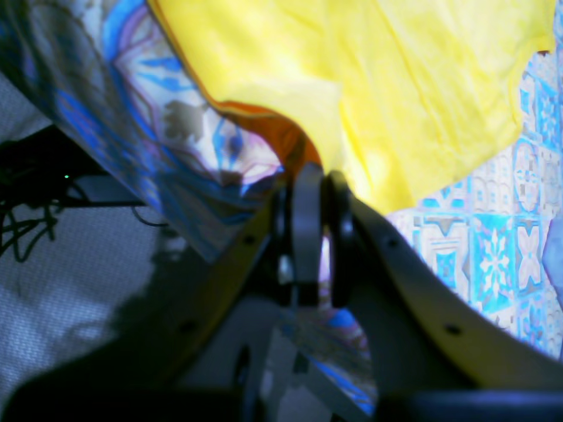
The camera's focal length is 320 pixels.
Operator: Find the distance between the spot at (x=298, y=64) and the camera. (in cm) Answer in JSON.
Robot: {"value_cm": 14.5}
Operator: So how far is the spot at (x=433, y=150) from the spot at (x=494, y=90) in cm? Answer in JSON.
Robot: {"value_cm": 10.7}
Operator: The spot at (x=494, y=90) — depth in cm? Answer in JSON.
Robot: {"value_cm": 25.2}
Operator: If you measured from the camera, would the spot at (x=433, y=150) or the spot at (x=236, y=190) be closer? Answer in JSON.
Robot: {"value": "spot at (x=236, y=190)"}
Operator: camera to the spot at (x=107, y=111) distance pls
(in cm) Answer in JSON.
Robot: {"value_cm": 13.6}
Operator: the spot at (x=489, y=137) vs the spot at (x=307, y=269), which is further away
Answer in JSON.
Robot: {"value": "spot at (x=489, y=137)"}
